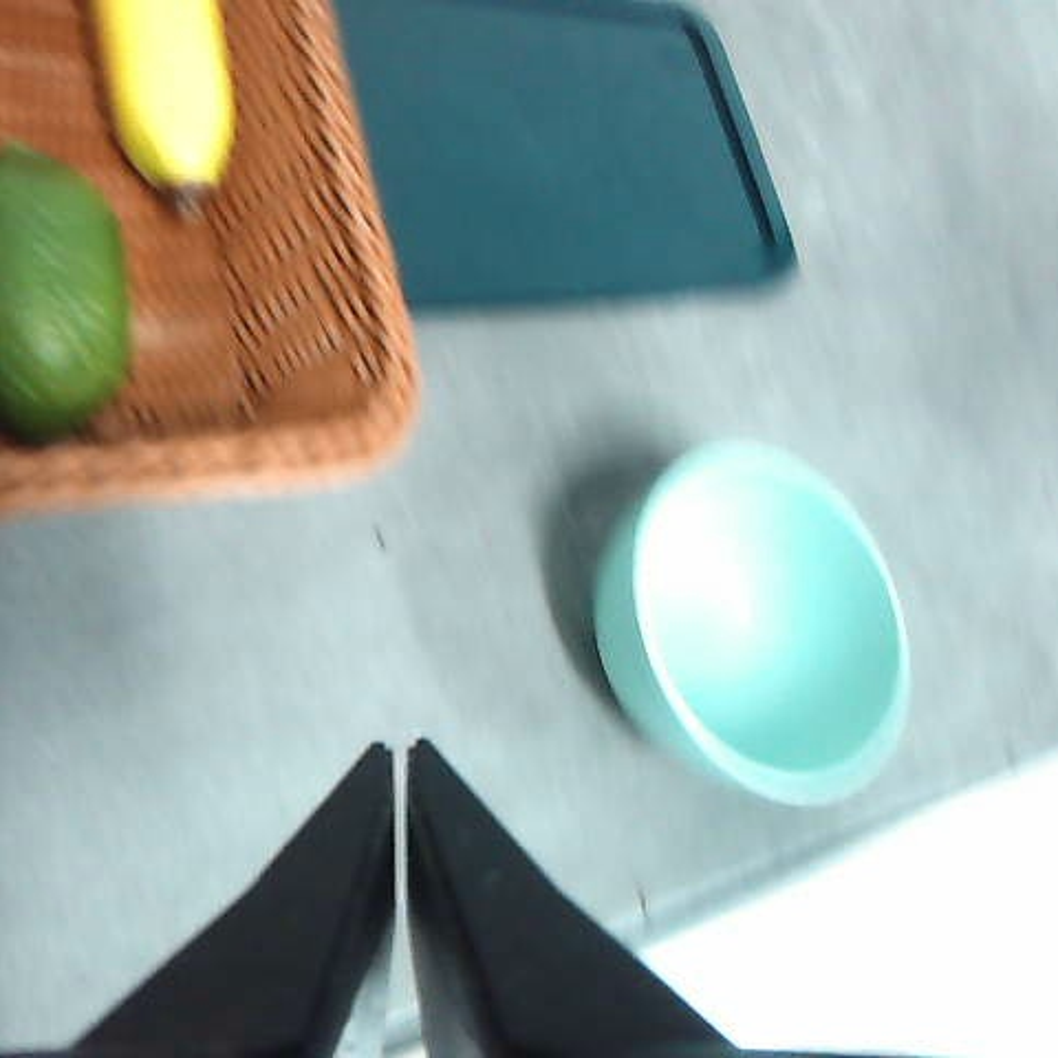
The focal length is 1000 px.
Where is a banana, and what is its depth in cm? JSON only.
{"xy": [170, 91], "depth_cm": 31.5}
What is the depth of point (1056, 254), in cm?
60.6
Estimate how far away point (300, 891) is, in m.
0.086
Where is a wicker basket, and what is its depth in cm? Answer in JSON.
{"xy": [120, 455], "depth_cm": 26.3}
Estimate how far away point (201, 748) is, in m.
0.302
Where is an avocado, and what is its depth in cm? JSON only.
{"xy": [27, 292], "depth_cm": 26.1}
